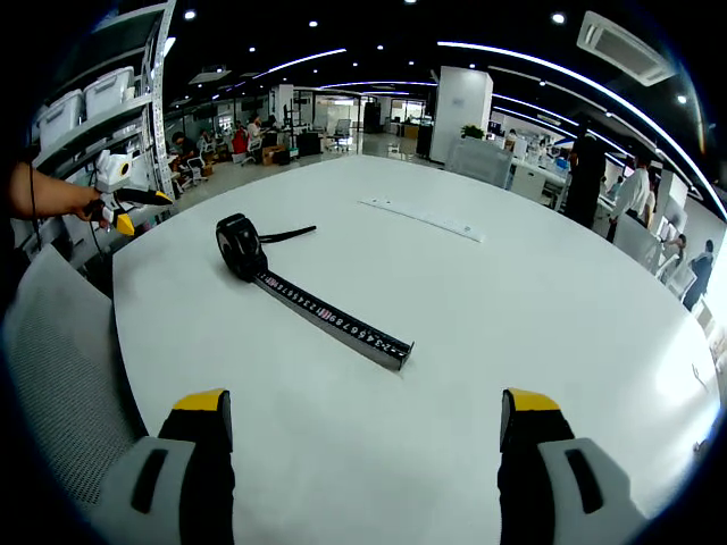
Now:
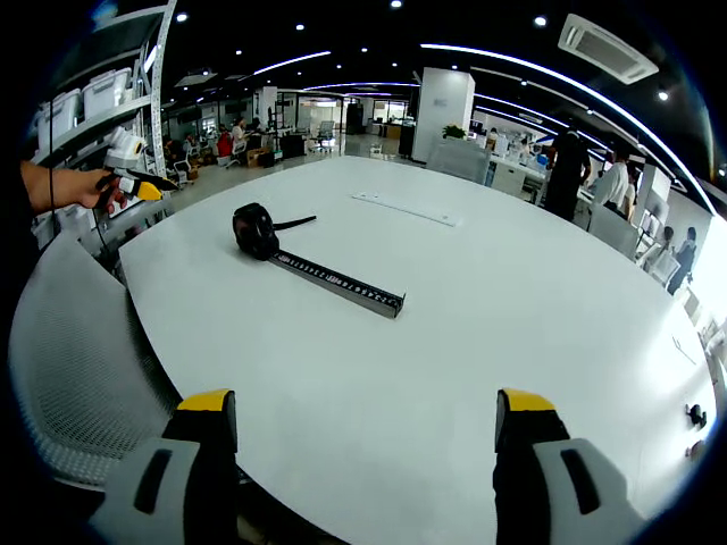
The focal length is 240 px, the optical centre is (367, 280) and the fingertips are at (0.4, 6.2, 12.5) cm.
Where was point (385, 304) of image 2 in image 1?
[388, 353]
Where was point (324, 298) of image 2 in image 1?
[313, 336]
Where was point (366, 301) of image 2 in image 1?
[364, 347]
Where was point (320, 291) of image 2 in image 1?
[310, 327]
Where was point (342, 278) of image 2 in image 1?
[336, 314]
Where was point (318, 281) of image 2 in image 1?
[308, 314]
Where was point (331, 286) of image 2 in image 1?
[322, 323]
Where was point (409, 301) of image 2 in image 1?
[416, 352]
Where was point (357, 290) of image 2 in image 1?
[354, 331]
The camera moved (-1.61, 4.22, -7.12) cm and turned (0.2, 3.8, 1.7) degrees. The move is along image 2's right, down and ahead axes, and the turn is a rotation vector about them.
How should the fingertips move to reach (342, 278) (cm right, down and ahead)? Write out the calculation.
In image 1: (336, 314)
Lens distortion: small
With the camera's turn undone = (336, 314) rotated by (-0.2, -3.8, -1.7) degrees = (321, 316)
Disparity in y = 316 - 278 = 38 px
Pixels from centre = 316 - 280 = 36 px
Depth = (focal length * move down - pixels from centre * move ahead) / disparity = (240 * 4.22 - 36 * (-7.12)) / 38 = (1012.8 - (-256.32)) / 38 = 1269.12 / 38 = 33.4 cm
Right of the camera = (x - centre x) * depth / focal length = (342 - 367) * 33.4 / 240 = -3.5 cm
Down from the camera = (y - centre y) * depth / focal length = (278 - 280) * 33.4 / 240 = -0.3 cm
Offset = (right, down, depth) - fingertips = (-3.5, -0.3, 33.4) - (0.4, 6.2, 12.5) = (-3.9, -6.5, 20.9) cm
Between the fingers? no
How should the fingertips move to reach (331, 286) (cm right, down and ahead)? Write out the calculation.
In image 1: (322, 323)
Lens distortion: small
With the camera's turn undone = (322, 323) rotated by (-0.2, -3.8, -1.7) degrees = (307, 326)
Disparity in y = 326 - 286 = 40 px
Pixels from centre = 326 - 280 = 46 px
Depth = (focal length * move down - pixels from centre * move ahead) / disparity = (240 * 4.22 - 46 * (-7.12)) / 40 = (1012.8 - (-327.52)) / 40 = 1340.32 / 40 = 33.5 cm
Right of the camera = (x - centre x) * depth / focal length = (331 - 367) * 33.5 / 240 = -5.0 cm
Down from the camera = (y - centre y) * depth / focal length = (286 - 280) * 33.5 / 240 = 0.8 cm
Offset = (right, down, depth) - fingertips = (-5.0, 0.8, 33.5) - (0.4, 6.2, 12.5) = (-5.4, -5.4, 21.0) cm
Between the fingers? no
